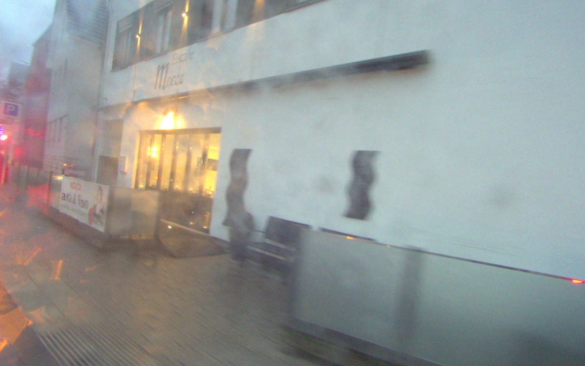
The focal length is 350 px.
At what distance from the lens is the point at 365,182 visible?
531 centimetres

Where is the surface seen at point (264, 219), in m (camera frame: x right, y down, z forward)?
(-0.54, 0.68, 6.75)

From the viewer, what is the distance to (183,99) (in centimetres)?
908

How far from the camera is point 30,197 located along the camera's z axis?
35.2 ft

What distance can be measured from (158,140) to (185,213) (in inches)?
170

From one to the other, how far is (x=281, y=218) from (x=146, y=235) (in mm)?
2627

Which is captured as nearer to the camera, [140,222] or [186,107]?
[140,222]

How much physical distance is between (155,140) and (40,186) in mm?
3449

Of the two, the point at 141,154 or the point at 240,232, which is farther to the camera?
the point at 141,154

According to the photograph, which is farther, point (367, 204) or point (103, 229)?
point (103, 229)

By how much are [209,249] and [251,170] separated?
189 cm

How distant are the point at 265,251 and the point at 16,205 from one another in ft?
28.9

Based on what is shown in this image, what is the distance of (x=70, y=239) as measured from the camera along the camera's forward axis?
6845 millimetres

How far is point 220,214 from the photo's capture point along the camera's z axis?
7680 mm

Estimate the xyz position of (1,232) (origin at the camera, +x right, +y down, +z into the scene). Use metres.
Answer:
(-5.72, 0.93, 6.81)

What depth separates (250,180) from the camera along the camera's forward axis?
7059 millimetres

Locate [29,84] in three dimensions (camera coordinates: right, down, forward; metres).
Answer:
(-21.33, -7.66, 28.62)

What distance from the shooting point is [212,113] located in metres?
8.16

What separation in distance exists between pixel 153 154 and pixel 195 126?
254 cm

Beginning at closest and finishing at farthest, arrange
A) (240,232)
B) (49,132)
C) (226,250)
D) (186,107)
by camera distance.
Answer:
(240,232)
(226,250)
(186,107)
(49,132)

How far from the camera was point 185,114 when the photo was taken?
8996mm

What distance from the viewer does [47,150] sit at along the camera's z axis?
854 inches

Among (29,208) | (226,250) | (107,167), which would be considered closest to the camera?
(226,250)
